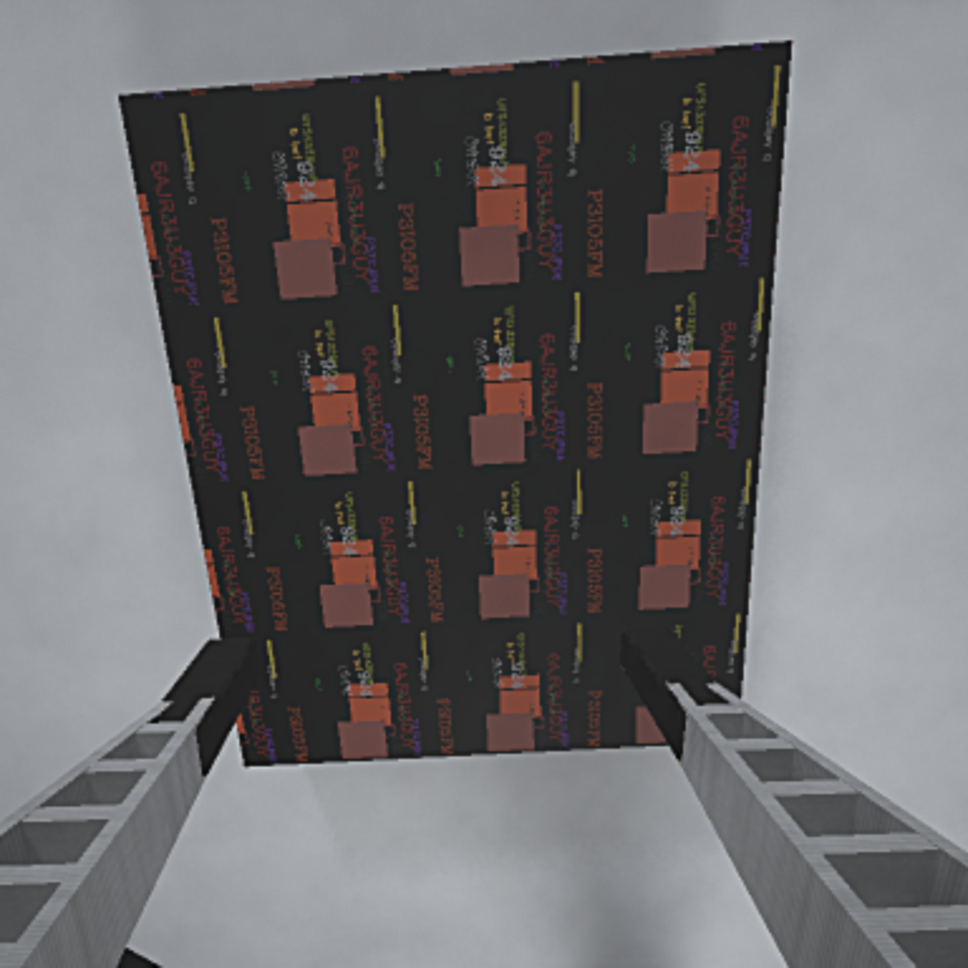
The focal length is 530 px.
Which sits nearest the claw tips: point (152, 313) or the box at (470, 384)?
1) point (152, 313)
2) the box at (470, 384)
-> 2)
Work out how far point (404, 840) is from the camera's viewpoint.
1) 29.5 centimeters
2) 14.5 centimeters
-> 1)
how far is point (404, 840) off the gripper centerline, left or right?
-> Left by 1.9 centimeters.
